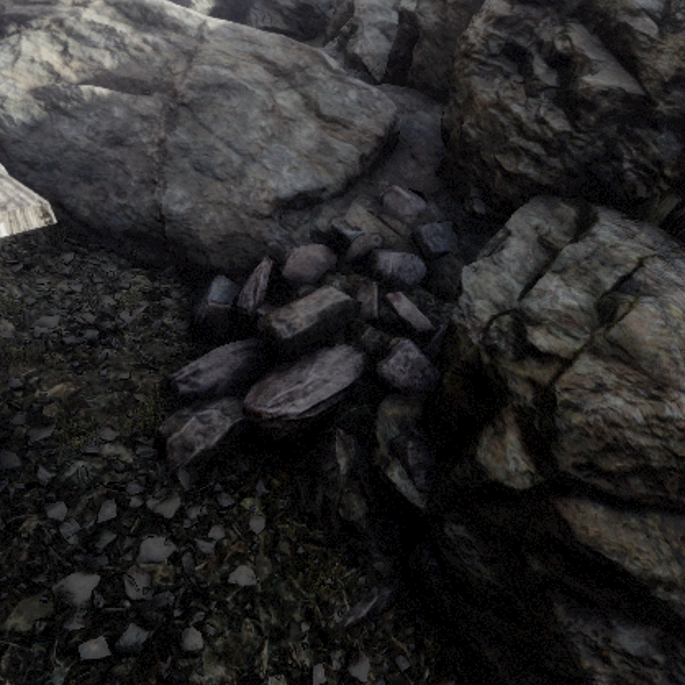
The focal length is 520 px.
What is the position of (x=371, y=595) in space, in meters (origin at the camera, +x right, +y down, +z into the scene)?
(0.24, 2.13, 4.48)

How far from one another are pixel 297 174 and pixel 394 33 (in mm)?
5917

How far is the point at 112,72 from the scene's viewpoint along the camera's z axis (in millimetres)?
7229

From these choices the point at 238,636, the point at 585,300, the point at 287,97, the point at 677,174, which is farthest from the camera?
the point at 287,97

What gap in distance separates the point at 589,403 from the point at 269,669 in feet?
9.67

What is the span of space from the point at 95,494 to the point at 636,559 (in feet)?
13.5

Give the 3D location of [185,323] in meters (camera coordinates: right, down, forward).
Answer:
(-1.93, -0.24, 6.42)

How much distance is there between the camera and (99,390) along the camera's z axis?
17.2 feet

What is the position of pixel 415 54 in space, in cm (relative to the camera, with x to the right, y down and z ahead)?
(130, -516, 928)

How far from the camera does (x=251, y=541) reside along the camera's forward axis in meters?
4.53

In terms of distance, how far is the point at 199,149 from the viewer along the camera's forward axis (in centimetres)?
720

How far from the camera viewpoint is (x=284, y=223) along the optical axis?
721 cm

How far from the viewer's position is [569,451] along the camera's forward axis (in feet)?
12.0

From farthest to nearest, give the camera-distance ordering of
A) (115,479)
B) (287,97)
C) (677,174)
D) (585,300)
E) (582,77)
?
(287,97), (582,77), (677,174), (115,479), (585,300)

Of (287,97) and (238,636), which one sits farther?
(287,97)

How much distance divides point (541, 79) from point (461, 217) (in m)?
1.90

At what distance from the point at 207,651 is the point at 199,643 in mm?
83

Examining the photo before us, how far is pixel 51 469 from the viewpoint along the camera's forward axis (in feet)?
14.5

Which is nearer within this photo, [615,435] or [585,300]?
[615,435]

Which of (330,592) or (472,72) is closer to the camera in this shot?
(330,592)

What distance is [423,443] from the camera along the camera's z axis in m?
4.71

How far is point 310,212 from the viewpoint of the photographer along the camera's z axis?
740 cm

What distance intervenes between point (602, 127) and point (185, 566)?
19.4 feet
